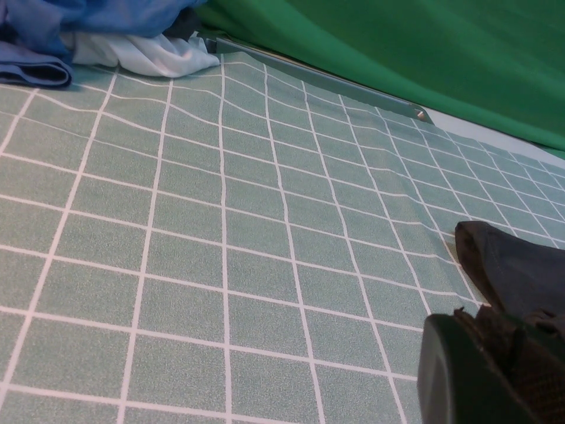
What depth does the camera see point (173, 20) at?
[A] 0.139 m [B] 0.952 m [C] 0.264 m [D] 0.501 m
D
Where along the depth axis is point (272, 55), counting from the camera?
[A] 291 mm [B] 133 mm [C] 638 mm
C
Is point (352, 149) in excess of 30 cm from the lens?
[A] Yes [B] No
A
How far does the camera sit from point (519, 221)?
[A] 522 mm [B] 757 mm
A
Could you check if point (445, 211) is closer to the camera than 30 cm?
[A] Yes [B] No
B
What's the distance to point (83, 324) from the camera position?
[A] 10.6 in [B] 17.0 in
A
